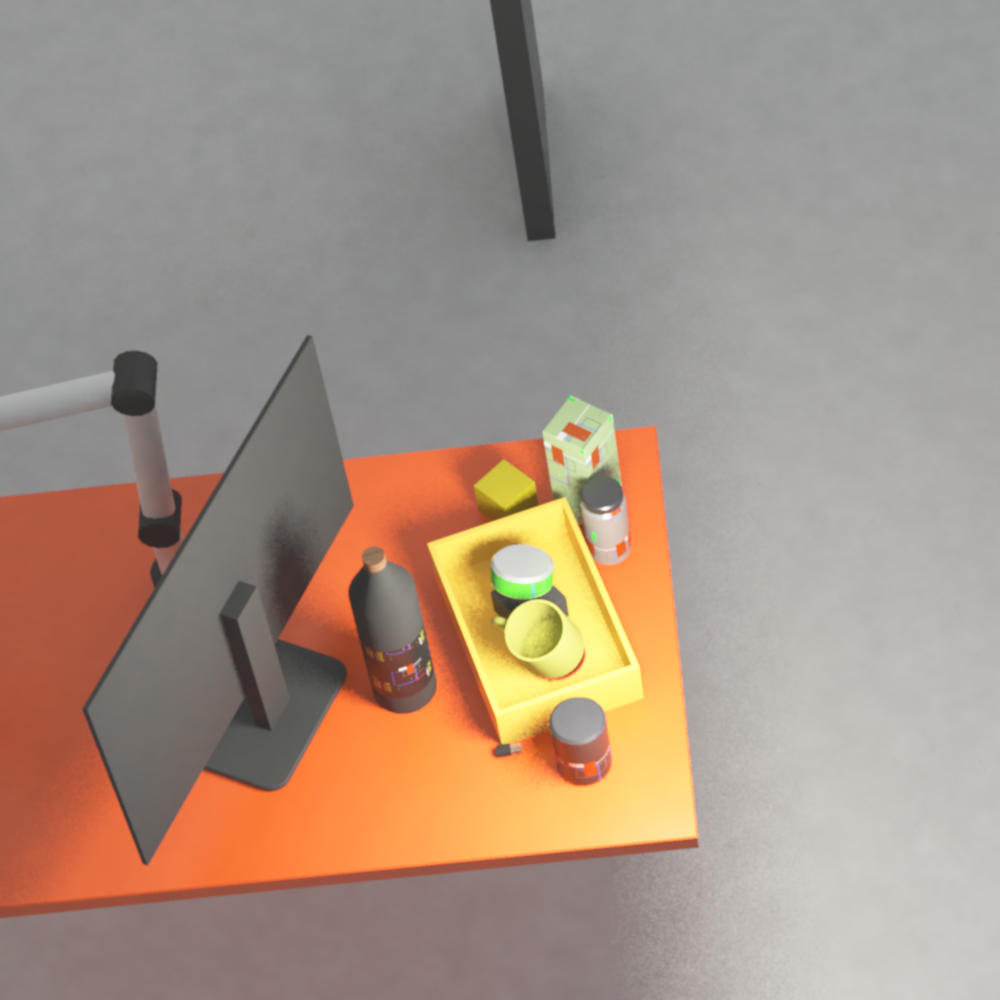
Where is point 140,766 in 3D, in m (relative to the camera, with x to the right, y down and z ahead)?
(-0.451, 0.334, 4.220)

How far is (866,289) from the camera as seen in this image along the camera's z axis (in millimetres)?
5752

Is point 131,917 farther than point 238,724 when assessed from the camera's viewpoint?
Yes

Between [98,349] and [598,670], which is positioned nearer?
[598,670]

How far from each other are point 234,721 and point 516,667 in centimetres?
38.7

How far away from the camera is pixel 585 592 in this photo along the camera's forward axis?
15.108 feet

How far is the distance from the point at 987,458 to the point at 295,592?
1.47m

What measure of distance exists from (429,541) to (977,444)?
1235mm

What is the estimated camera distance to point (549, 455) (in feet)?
15.03

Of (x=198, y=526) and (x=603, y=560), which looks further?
(x=603, y=560)

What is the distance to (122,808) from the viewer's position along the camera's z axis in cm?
421.9

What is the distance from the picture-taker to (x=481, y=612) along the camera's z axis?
15.106ft

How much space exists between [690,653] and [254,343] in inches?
39.73

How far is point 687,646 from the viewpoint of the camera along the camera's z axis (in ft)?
17.61

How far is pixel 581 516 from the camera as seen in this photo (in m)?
4.66

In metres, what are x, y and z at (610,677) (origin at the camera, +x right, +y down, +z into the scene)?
(0.146, 0.234, 4.434)

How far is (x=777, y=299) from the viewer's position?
5.76 metres
